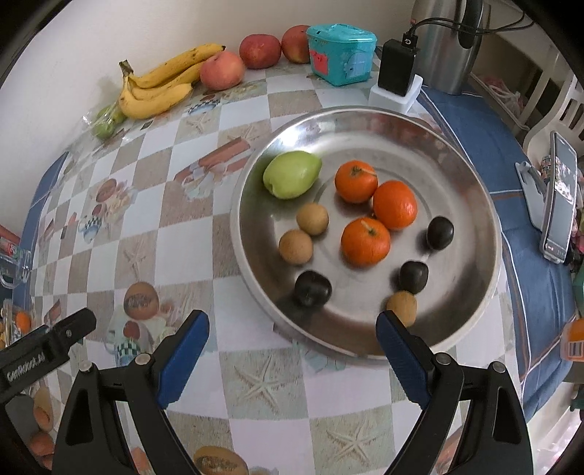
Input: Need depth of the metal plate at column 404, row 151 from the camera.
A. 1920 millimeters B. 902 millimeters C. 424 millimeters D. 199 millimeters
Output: D
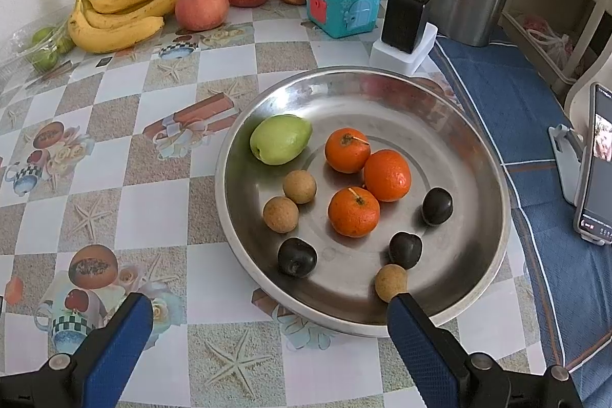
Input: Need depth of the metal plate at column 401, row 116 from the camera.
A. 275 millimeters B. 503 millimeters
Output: A
